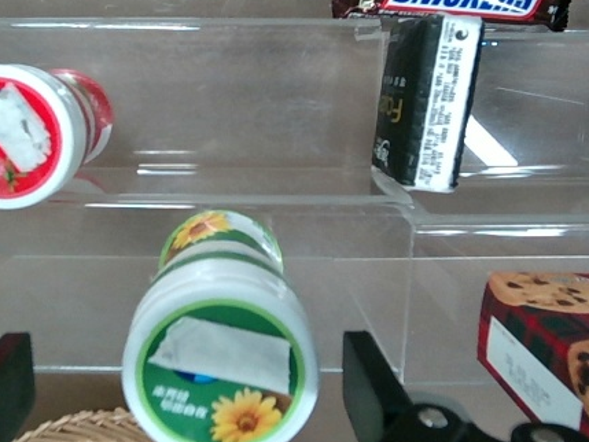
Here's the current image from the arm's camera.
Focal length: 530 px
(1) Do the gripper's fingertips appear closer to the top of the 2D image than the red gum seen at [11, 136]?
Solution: No.
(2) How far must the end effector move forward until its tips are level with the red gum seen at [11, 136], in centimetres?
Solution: About 4.7 centimetres.
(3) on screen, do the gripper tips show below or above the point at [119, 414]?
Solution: The gripper tips appear above the point at [119, 414] in the frame.
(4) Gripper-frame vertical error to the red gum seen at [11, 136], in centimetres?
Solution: It's 5.5 centimetres up in the gripper's frame.
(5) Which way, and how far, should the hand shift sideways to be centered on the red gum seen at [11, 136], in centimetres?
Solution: I'd say 6.9 centimetres to the left.
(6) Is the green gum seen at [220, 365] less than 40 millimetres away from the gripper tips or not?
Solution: Yes
